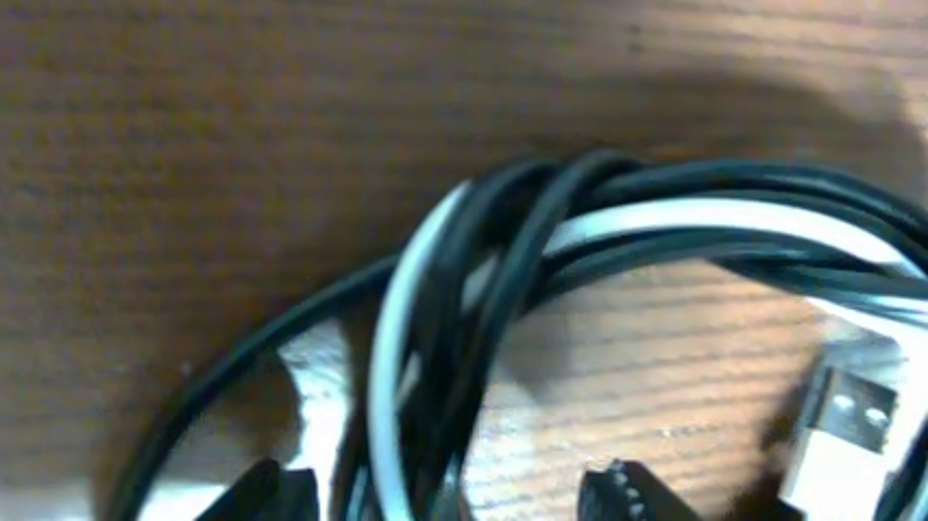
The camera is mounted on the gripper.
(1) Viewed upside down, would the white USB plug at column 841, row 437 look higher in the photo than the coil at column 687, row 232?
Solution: yes
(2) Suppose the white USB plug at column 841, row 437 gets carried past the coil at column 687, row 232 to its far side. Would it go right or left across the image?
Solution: left
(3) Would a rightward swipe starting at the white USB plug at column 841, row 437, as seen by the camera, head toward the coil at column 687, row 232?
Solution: no
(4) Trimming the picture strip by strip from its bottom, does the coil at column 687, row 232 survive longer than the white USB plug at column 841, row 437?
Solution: yes
